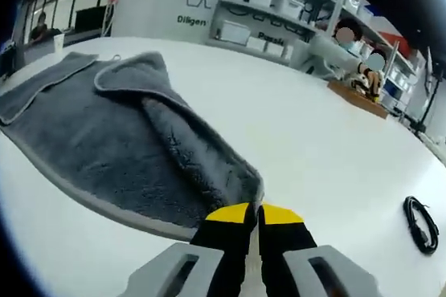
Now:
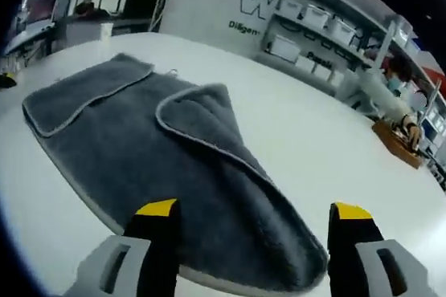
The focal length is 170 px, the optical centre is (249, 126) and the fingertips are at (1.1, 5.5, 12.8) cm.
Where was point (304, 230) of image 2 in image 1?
[234, 158]
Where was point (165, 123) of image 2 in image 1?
[101, 86]
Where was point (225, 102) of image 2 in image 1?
[159, 65]
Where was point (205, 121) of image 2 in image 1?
[137, 79]
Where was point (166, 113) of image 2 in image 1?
[103, 79]
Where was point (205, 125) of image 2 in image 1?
[137, 81]
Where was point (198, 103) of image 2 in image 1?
[131, 67]
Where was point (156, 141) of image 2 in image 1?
[97, 104]
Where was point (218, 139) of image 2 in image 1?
[146, 85]
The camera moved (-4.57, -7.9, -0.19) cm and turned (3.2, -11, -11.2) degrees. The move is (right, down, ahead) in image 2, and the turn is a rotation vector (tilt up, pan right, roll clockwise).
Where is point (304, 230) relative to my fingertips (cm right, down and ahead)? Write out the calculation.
In image 1: (234, 158)
Lens distortion: too large to triangulate
Depth by eye ≈ 15.8 cm
Right of the camera ≈ 6.2 cm
Down from the camera ≈ 11.7 cm
From the fingertips = (right, down, depth) - fingertips = (6.2, 11.7, 15.8) - (1.1, 5.5, 12.8) = (5.1, 6.2, 3.0) cm
If I closed now, would that point be between the fingertips? no
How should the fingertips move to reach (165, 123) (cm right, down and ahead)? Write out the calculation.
In image 1: (101, 86)
Lens distortion: too large to triangulate
Depth by eye ≈ 22.9 cm
Right of the camera ≈ -12.4 cm
Down from the camera ≈ -0.5 cm
From the fingertips = (right, down, depth) - fingertips = (-12.4, -0.5, 22.9) - (1.1, 5.5, 12.8) = (-13.5, -6.0, 10.1) cm
If I closed now, would that point be between the fingertips? no
